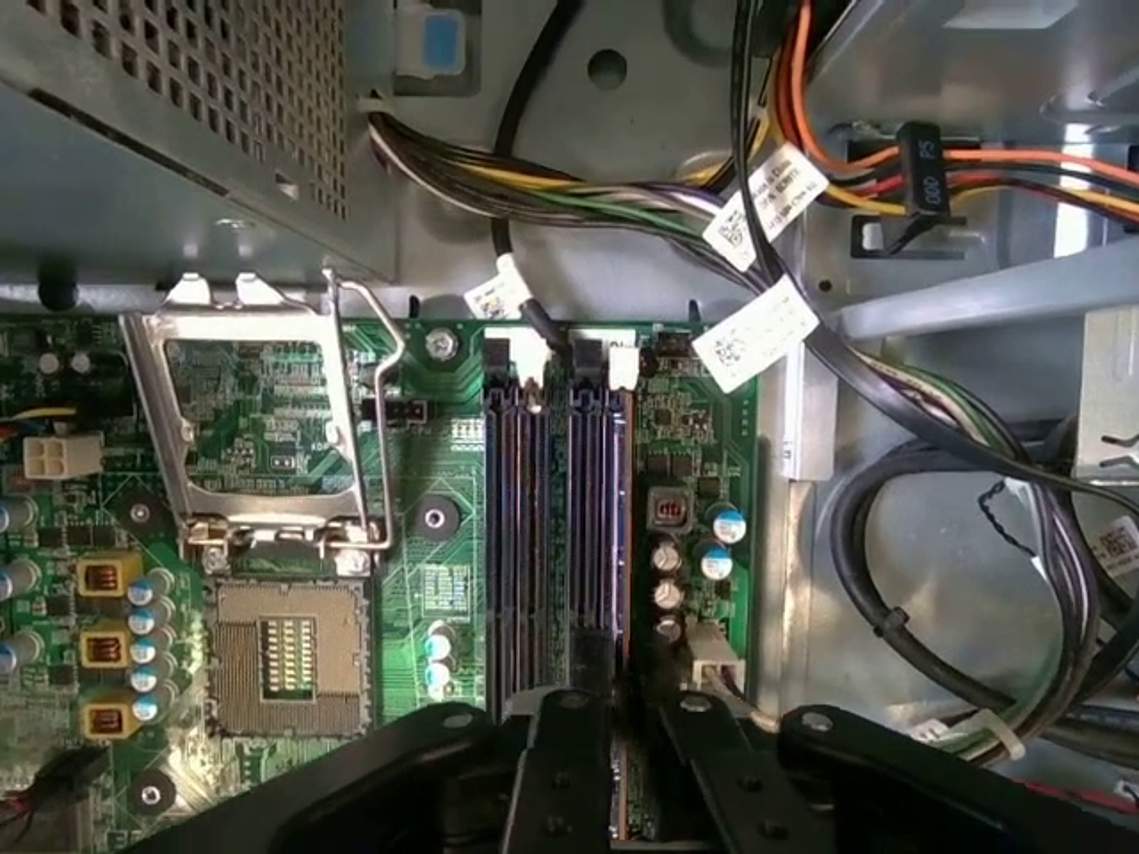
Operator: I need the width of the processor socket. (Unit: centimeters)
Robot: 4.0 cm
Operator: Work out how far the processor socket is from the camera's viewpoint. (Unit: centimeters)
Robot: 18.0 cm
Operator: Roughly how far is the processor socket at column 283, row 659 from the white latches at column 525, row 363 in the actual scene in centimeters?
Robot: 10.0 cm
